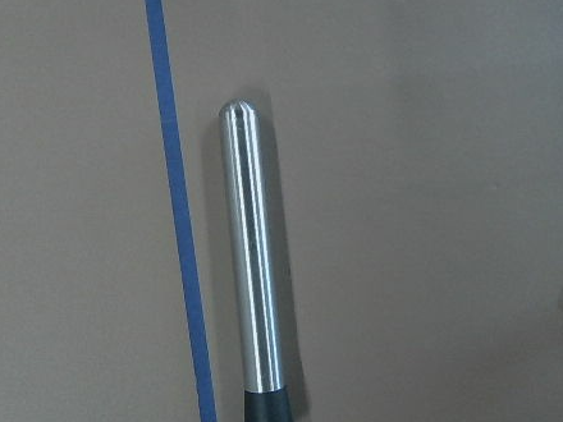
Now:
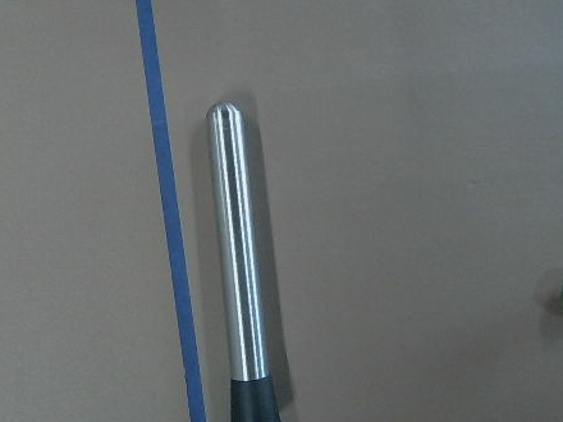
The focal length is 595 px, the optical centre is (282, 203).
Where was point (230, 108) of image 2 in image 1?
[245, 106]
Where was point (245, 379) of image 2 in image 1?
[259, 390]
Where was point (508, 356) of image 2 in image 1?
[530, 364]
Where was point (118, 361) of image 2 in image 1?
[126, 370]
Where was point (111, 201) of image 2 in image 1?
[119, 204]
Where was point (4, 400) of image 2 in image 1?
[8, 412]
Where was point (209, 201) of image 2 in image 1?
[221, 204]
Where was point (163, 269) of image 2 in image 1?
[173, 275]
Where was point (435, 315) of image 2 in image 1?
[456, 322]
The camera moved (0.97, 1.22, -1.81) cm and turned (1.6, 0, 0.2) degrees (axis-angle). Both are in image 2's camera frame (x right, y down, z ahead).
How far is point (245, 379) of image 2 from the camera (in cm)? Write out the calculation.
Same point in image 1: (259, 390)
Lens distortion: small
Corrected for the turn = (259, 390) rotated by (-1.6, 0, -0.2) degrees = (259, 409)
Parallax in y = 409 − 379 = 30 px
Pixels from centre = 409 − 203 = 206 px
Depth = (focal length × move down − pixels from centre × move ahead) / parallax = (595 × 1.22 − 206 × (-1.81)) / 30 = (725.9 − (-372.86)) / 30 = 1098.76 / 30 = 36.6 cm
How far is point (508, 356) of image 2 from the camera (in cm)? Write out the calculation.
Same point in image 1: (530, 364)
Lens distortion: small
Corrected for the turn = (530, 364) rotated by (-1.6, 0, -0.2) degrees = (533, 381)
Parallax in x = 533 − 508 = 25 px
Pixels from centre = 533 − 282 = 251 px
Depth = (focal length × move right − pixels from centre × move ahead) / parallax = (595 × 0.97 − 251 × (-1.81)) / 25 = (577.15 − (-454.31)) / 25 = 1031.46 / 25 = 41.3 cm
